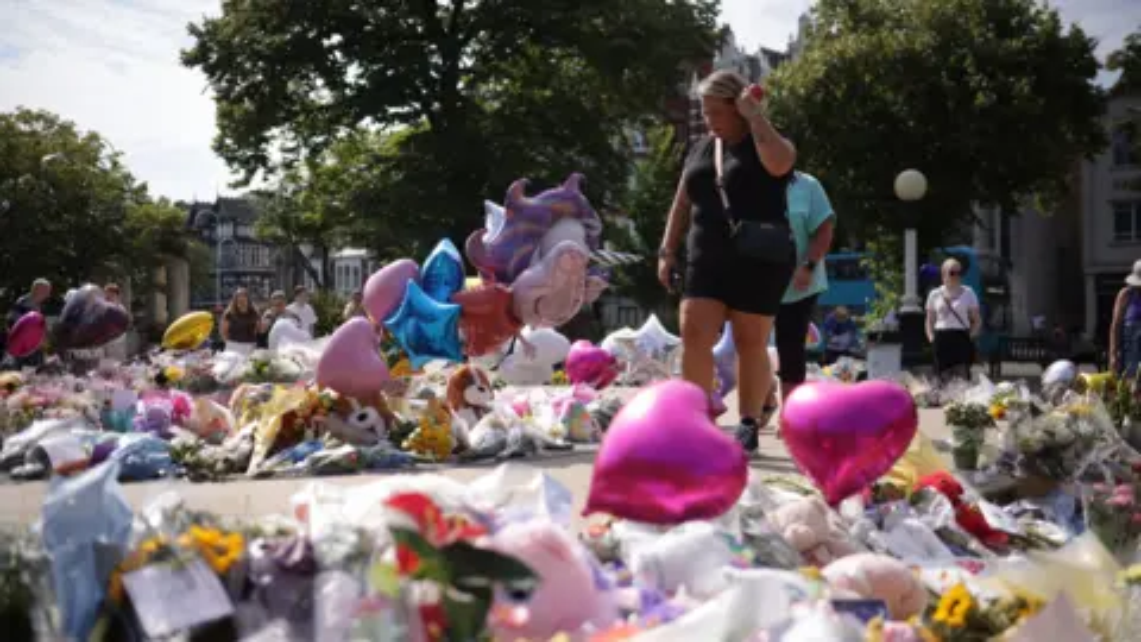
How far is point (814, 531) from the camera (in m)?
3.756
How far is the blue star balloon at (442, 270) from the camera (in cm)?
695.3
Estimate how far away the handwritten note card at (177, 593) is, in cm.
242.0
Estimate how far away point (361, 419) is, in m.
6.615
